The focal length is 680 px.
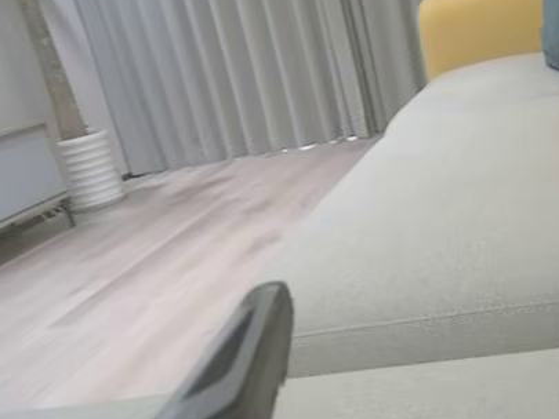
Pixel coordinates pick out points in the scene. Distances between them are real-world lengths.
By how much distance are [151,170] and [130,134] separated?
0.25 m

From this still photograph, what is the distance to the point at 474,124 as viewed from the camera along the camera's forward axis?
53.51 inches

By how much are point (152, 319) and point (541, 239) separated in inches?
54.00

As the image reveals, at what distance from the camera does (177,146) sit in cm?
441.3

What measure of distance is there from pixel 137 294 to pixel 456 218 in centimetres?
151.9

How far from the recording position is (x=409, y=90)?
3839 mm

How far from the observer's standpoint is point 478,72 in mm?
2370

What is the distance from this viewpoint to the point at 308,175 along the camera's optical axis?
3.26 m

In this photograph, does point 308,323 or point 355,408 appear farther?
point 308,323

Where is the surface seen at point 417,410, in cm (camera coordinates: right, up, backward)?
(8.5, -12.5, -41.1)

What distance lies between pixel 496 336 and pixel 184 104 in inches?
152.04

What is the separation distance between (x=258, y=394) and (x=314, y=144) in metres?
4.05

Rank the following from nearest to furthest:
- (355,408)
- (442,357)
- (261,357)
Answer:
(261,357)
(355,408)
(442,357)

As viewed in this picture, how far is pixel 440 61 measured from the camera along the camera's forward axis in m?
2.92

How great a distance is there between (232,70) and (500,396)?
3.89 m

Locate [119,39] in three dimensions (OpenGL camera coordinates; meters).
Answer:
(-0.908, 0.994, -4.324)

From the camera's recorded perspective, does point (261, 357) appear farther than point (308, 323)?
No

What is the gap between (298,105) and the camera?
13.384 feet

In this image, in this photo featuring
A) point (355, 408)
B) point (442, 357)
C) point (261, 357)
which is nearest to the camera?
point (261, 357)

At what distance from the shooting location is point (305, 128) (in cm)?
410.4

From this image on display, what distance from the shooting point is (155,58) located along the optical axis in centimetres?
429.6

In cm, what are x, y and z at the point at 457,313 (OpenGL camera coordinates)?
(16.8, -9.9, -62.7)
